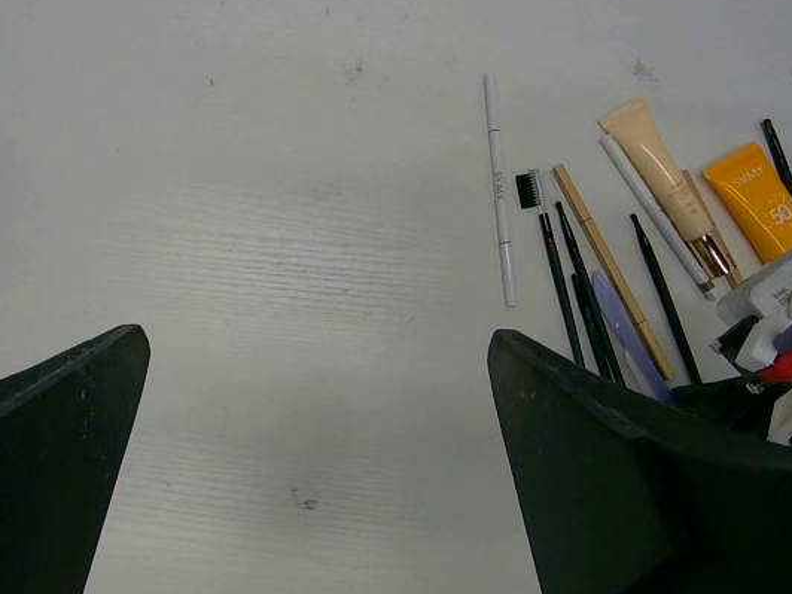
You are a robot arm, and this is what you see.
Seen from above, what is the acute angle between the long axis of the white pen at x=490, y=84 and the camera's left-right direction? Approx. 86 deg.
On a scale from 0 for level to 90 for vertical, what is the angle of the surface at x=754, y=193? Approx. 8 deg.
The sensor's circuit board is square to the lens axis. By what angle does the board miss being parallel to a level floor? Approx. 10 deg.
